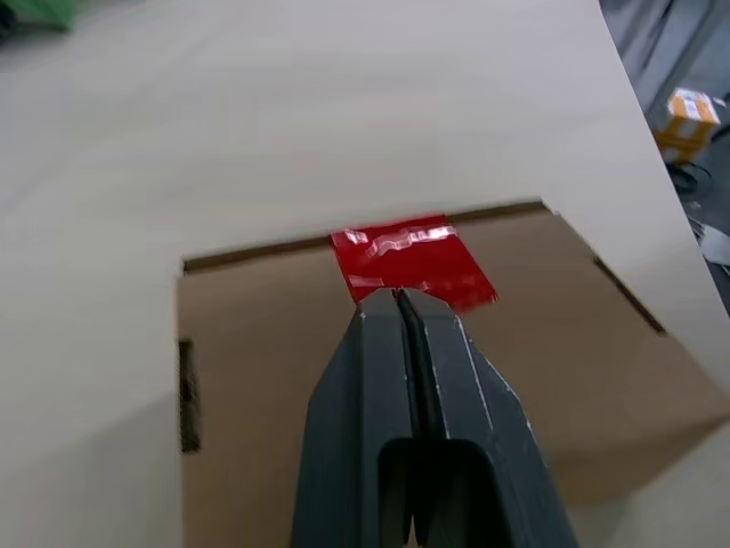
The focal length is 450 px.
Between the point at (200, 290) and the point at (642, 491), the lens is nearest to the point at (200, 290).
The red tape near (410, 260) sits 14.5 cm from the camera.
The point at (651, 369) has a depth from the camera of 11.3 cm.
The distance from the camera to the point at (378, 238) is 15.4 cm.
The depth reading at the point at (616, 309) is 12.8 cm.
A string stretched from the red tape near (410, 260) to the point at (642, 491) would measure 11.1 cm.
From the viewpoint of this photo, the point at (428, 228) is 15.7 cm away.
